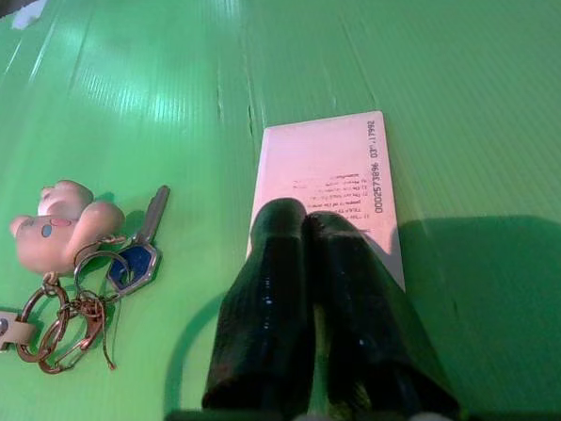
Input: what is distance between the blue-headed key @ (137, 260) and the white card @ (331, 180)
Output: 3.1 inches.
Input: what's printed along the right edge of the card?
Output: A line of dark printed digits runs along that edge.
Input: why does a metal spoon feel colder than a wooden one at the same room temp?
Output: Metal conducts heat away from your hand faster than wood does.
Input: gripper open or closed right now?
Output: Closed, or very nearly so.
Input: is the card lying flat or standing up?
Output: It's lying flat on the green surface.
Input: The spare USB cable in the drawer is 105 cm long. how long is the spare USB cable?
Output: 105 cm
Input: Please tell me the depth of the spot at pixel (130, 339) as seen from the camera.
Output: 5.2 inches.
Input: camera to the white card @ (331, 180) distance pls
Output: 5.3 inches.
